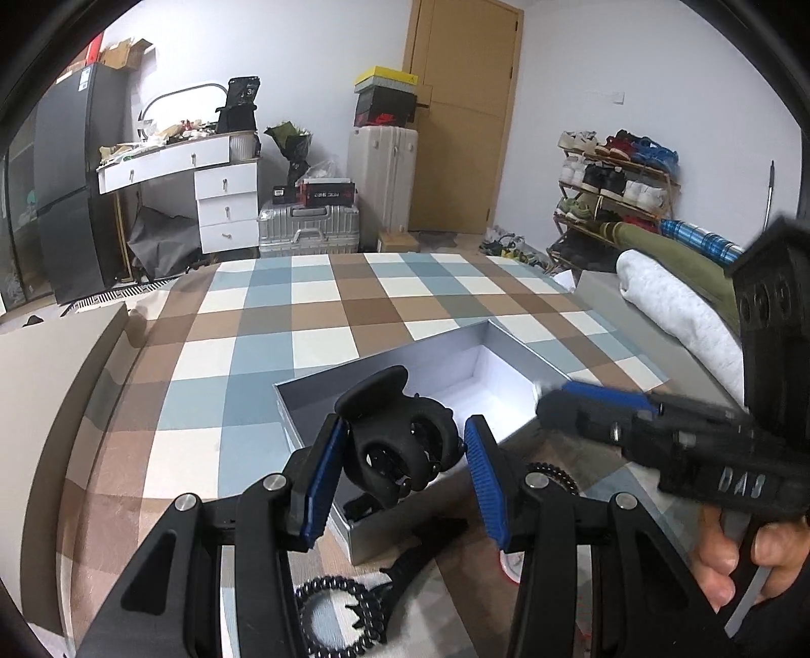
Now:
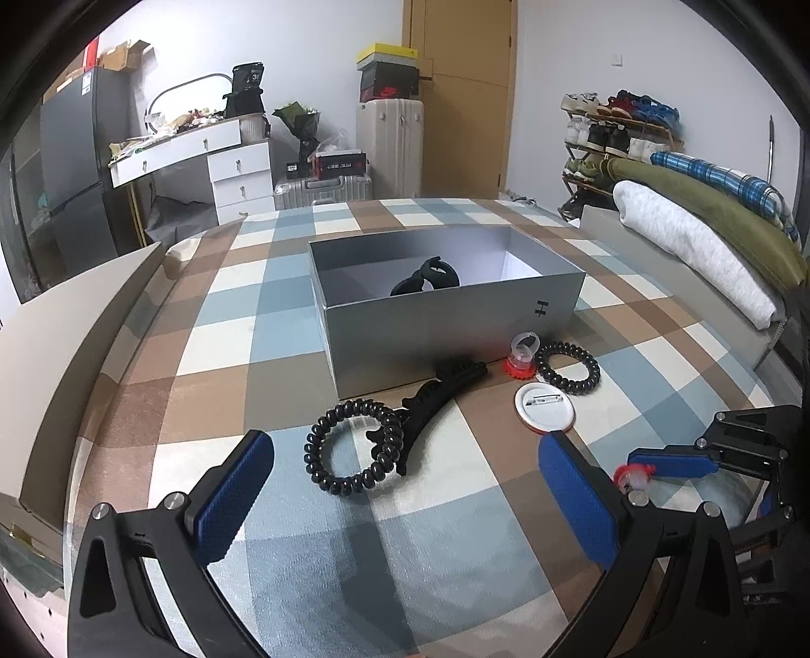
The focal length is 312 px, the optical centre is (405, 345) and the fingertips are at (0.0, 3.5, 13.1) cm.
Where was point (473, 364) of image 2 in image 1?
[454, 519]
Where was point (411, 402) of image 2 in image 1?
[388, 572]
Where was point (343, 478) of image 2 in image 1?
[328, 647]
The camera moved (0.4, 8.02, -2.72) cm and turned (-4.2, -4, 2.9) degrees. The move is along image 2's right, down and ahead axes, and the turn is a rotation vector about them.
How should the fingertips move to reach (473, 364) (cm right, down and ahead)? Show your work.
Same point in image 1: (454, 519)
Lens distortion: too large to triangulate
Estimated depth ~ 19.7 cm
Right of the camera = (x - centre x) * depth / focal length = (473 - 405) * 19.7 / 312 = 4.3 cm
Down from the camera = (y - centre y) * depth / focal length = (364 - 345) * 19.7 / 312 = 1.2 cm
Offset = (right, down, depth) - fingertips = (4.3, 1.2, 19.7) - (0.0, 3.5, 13.1) = (4.3, -2.3, 6.6) cm
If I closed now, would that point be between the fingertips? no
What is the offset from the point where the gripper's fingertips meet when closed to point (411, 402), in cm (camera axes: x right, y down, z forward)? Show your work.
Same point in image 1: (388, 572)
Lens distortion: too large to triangulate
Estimated depth ~ 17.1 cm
Right of the camera = (x - centre x) * depth / focal length = (411 - 405) * 17.1 / 312 = 0.3 cm
Down from the camera = (y - centre y) * depth / focal length = (402 - 345) * 17.1 / 312 = 3.1 cm
Offset = (right, down, depth) - fingertips = (0.3, 3.1, 17.1) - (0.0, 3.5, 13.1) = (0.3, -0.4, 4.0) cm
If I closed now, would that point be between the fingertips? no
